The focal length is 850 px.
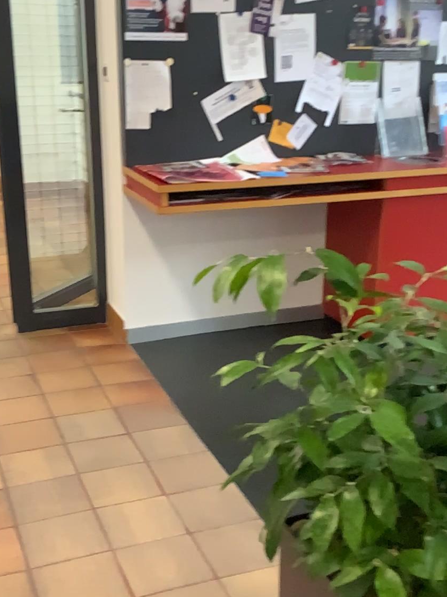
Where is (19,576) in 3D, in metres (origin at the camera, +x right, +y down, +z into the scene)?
(-0.58, 0.80, 2.42)

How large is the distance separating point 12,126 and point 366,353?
295 cm

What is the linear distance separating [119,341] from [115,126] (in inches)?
42.2

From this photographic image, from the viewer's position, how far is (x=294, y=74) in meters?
4.13

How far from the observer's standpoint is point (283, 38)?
160 inches

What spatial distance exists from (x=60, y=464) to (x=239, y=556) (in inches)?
33.3

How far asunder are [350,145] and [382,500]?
3209 millimetres

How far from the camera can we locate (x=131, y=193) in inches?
151

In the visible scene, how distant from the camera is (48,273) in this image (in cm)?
483

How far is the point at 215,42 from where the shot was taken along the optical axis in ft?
13.0

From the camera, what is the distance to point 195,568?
247 cm

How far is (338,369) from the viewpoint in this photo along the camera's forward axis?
1.55m

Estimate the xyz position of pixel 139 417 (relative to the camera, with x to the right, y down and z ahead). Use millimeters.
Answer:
(-342, 484, 3453)

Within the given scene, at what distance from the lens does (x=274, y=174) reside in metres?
3.92

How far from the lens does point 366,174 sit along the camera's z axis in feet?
13.0

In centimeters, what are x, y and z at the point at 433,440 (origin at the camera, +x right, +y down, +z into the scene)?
(38, 25, 151)
